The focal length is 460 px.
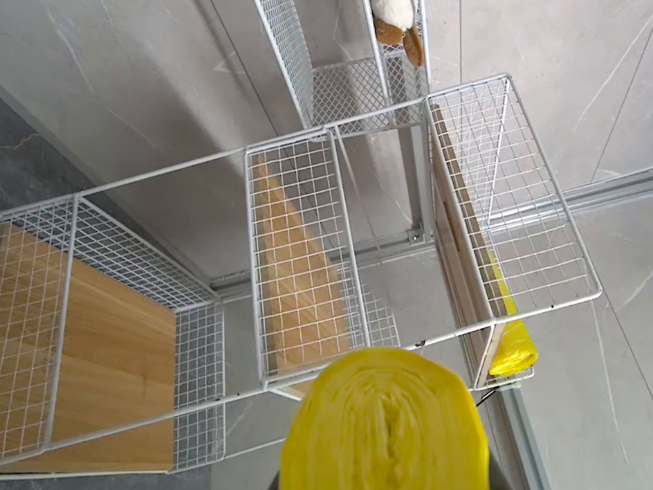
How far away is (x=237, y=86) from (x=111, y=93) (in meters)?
0.13

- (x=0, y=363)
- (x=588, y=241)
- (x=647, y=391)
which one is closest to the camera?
(x=0, y=363)

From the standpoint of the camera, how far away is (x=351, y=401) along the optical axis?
0.08m

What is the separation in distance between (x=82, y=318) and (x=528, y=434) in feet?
1.96

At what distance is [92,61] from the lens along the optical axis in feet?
1.66

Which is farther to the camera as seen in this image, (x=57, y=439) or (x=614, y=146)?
(x=614, y=146)

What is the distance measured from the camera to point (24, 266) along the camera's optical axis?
461 millimetres

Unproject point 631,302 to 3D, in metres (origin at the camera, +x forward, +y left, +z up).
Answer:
(0.730, -0.517, -0.091)

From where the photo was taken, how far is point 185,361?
27.77 inches

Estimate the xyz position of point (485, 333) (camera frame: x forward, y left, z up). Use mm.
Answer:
(361, -128, -66)

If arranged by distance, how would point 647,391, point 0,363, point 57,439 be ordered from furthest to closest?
point 647,391 → point 57,439 → point 0,363

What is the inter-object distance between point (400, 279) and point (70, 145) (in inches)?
21.60

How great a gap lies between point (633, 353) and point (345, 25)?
25.29 inches

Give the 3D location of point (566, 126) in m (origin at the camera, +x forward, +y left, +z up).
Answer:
(0.666, -0.373, 0.173)

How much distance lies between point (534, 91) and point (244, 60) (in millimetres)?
383

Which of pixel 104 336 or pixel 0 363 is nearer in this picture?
pixel 0 363

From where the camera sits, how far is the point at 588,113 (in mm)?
647

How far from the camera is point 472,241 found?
34.0 centimetres

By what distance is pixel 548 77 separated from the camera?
57.9 cm

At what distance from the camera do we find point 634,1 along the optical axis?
0.49m

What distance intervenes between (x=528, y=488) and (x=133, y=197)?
674 millimetres

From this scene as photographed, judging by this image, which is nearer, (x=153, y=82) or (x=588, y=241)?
(x=153, y=82)

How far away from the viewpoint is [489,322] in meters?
0.32
